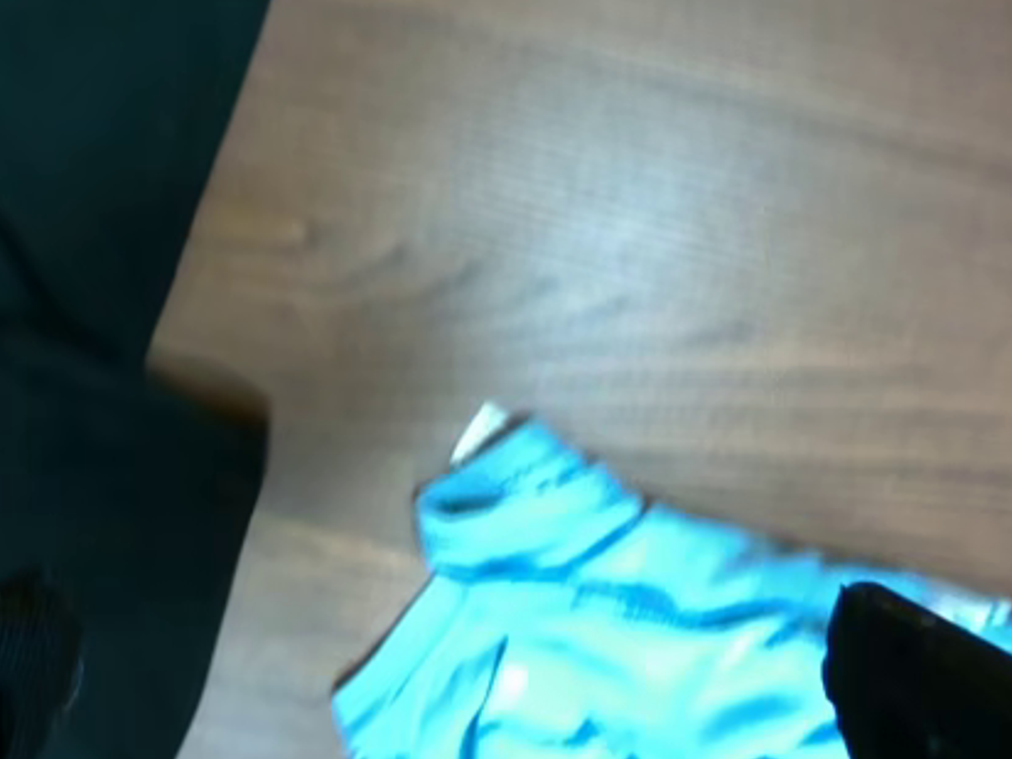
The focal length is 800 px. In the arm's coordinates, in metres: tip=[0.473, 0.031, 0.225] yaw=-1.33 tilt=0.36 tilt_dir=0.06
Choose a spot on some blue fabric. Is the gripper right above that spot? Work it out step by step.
Blue fabric: at (605, 642)
Spot straight below the gripper: (410, 355)
Gap right in the image ≈ 0.085 m
Gap up in the image ≈ -0.125 m
Image right, in the arm's axes = (cos(yaw), sin(yaw)) = (cos(-1.33), sin(-1.33)) = (0.238, -0.971)
Image up, in the arm's axes = (-sin(yaw), cos(yaw)) = (0.971, 0.238)
Move = gap right * image right + gap up * image up = 0.085 * (0.238, -0.971) + (-0.125) * (0.971, 0.238) = (-0.101, -0.112) m
Target = tip + move = (0.473, 0.031) + (-0.101, -0.112) = (0.372, -0.081) m
Distance to move = sqrt((-0.101)^2 + (-0.112)^2) = 0.151 m
Lined up (within 0.02 m)? 0.151 >= 0.02, so no
